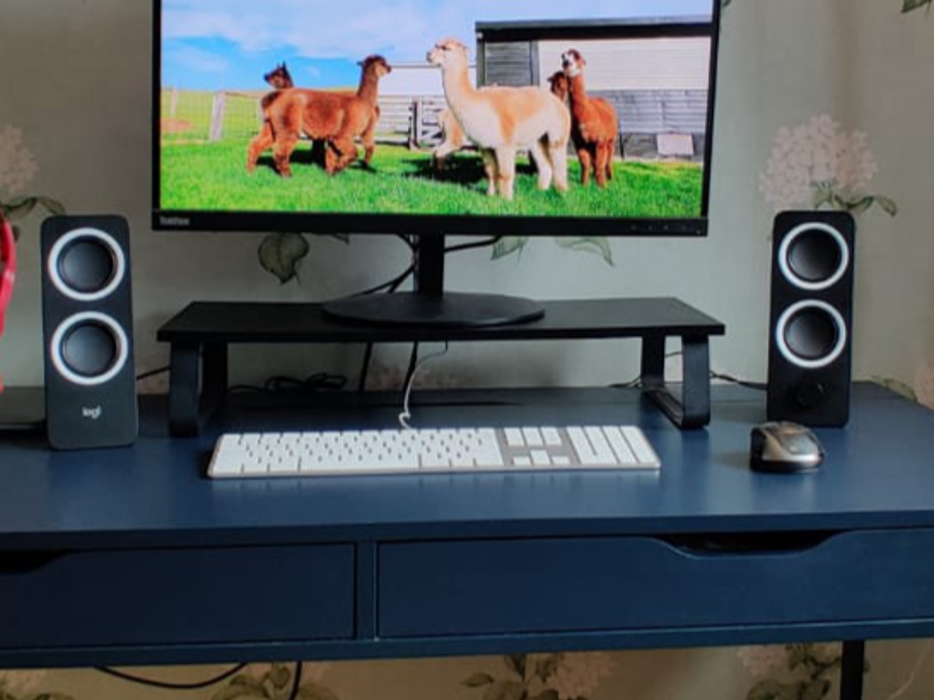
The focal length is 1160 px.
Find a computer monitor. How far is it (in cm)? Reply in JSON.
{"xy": [434, 65], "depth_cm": 125.7}
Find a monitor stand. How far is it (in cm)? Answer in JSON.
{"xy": [434, 301], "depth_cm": 130.3}
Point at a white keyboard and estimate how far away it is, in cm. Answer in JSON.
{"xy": [431, 451], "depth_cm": 108.9}
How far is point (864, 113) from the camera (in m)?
1.49
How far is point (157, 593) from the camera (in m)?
0.94
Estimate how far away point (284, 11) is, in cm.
123.6
